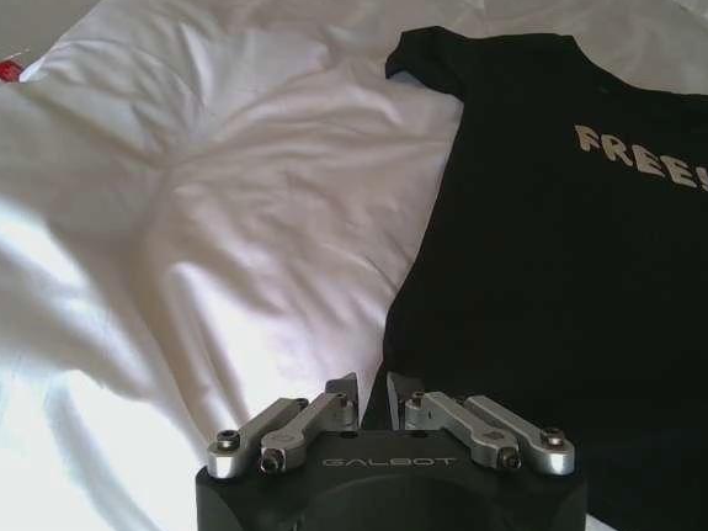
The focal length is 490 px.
Range to the spot at pixel (42, 99) (cm)?
34.5
From the viewpoint of this shot, is the spot at pixel (592, 403) under 60 cm away? Reply YES or NO.
YES
Depth reading at the spot at pixel (193, 126) (cm)?
44.3
